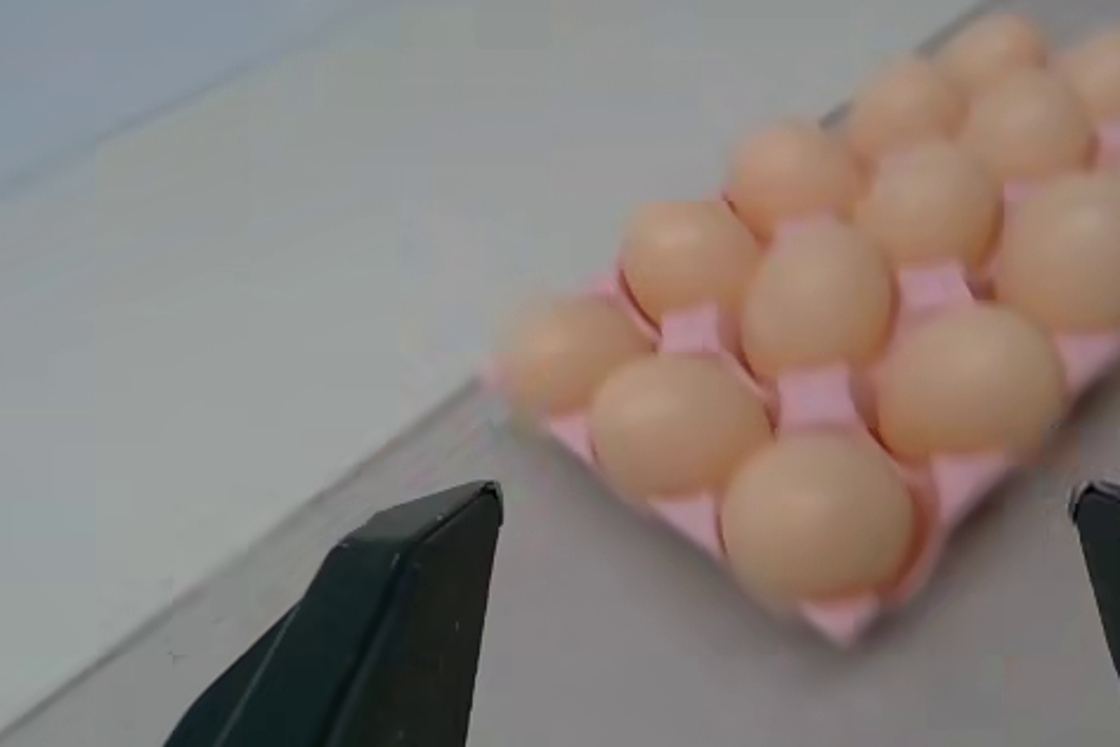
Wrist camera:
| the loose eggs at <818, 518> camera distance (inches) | 8 |
